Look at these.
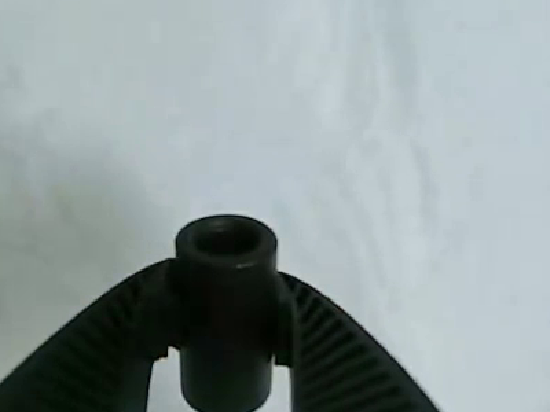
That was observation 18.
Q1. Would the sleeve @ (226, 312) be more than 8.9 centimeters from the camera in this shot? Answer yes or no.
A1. Yes

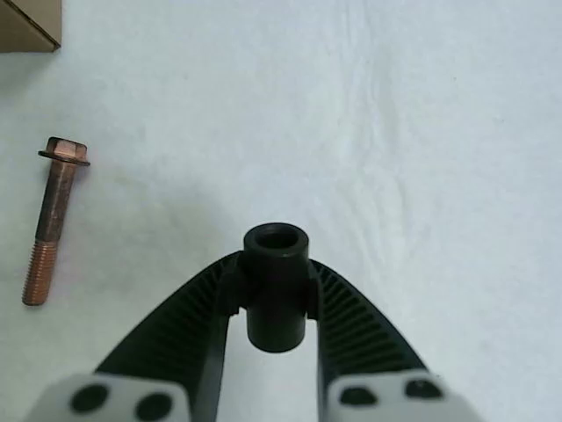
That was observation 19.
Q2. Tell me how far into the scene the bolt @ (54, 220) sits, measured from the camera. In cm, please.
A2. 17.6 centimeters

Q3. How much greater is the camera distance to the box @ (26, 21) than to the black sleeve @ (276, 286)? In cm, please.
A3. 4.0 centimeters

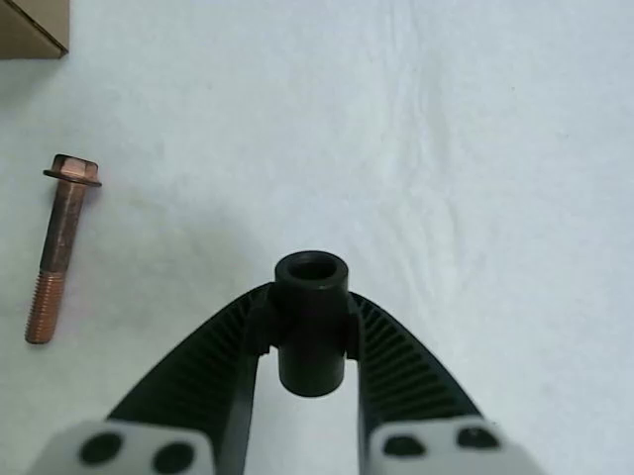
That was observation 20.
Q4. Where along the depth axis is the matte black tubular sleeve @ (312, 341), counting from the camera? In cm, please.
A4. 12.5 centimeters

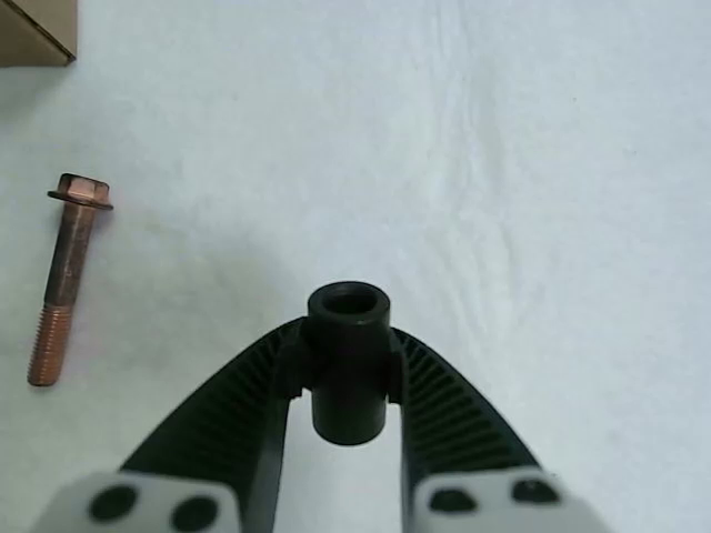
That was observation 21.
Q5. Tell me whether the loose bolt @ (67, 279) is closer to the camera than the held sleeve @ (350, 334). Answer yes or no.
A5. No

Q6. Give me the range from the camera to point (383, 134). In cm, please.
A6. 18.4 centimeters

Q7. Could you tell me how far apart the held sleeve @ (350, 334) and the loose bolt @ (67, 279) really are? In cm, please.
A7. 11.7 centimeters

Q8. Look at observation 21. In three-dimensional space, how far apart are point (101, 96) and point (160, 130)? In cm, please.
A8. 2.6 centimeters

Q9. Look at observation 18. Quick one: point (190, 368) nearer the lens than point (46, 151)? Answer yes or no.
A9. Yes

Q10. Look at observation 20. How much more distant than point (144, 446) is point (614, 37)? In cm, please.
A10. 11.2 centimeters

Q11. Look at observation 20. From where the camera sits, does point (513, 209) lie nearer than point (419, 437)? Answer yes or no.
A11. No

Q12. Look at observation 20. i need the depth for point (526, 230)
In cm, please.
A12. 18.1 centimeters

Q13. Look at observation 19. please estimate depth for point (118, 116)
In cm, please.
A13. 18.5 centimeters

